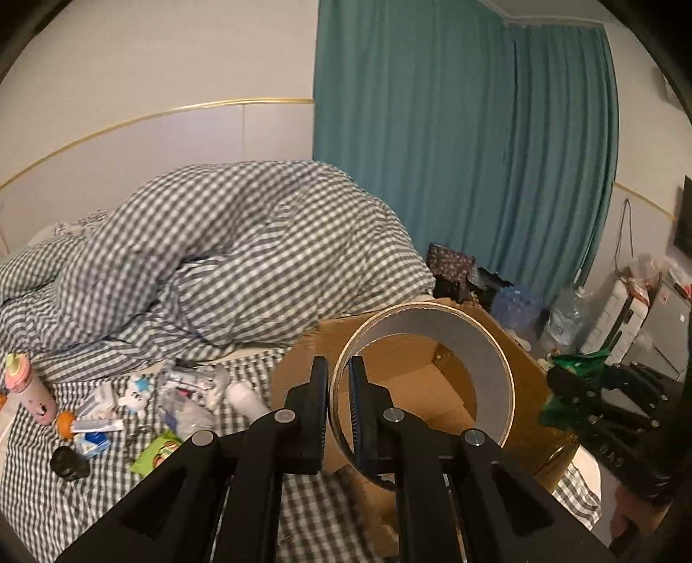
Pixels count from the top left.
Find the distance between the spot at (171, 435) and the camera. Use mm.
~303 millimetres
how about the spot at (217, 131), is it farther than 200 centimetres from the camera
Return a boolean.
false
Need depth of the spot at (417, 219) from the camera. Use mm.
~1727 millimetres
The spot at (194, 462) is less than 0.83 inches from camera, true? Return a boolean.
false
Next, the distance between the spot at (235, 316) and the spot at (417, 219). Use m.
~1.597 metres
